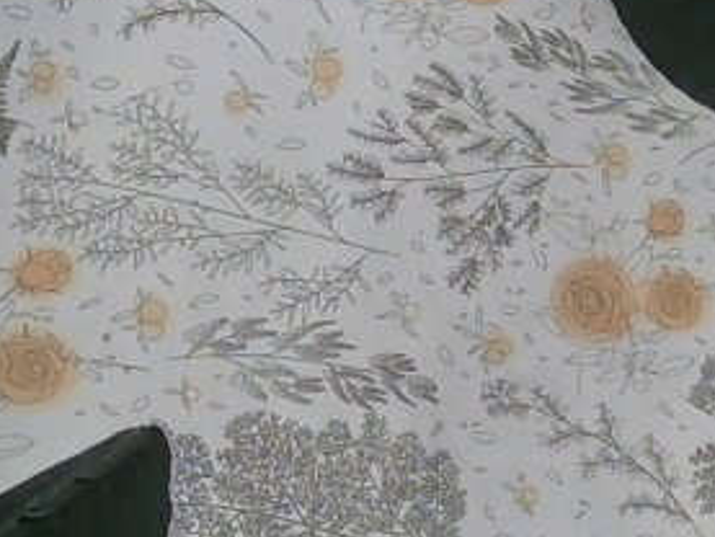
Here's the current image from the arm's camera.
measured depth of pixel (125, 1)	44.6 cm
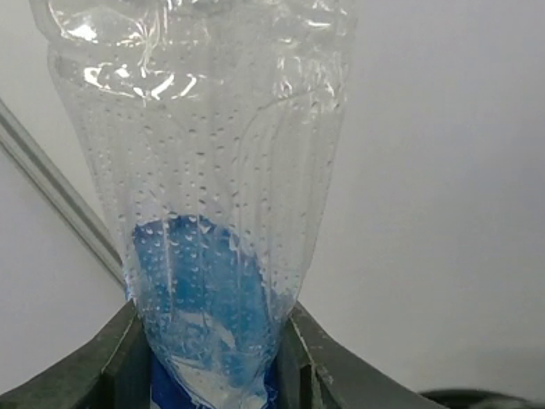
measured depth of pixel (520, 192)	36.9 cm
